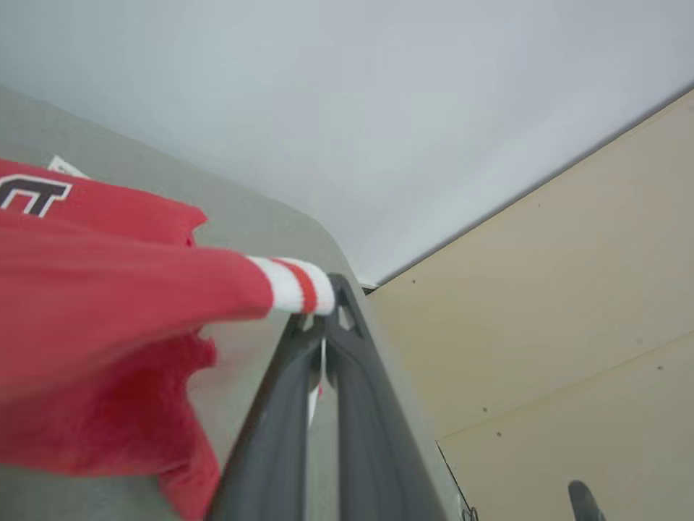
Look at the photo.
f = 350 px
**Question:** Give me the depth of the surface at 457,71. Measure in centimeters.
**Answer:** ~63.7 cm

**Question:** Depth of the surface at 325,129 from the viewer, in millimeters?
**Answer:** ~599 mm

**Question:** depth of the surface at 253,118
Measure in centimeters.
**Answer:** ~51.0 cm

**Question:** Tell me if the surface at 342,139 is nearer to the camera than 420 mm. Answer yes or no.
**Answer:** no

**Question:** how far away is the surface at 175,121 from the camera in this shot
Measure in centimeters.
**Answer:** ~45.3 cm

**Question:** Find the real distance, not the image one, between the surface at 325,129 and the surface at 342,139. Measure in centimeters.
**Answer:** ~4.5 cm

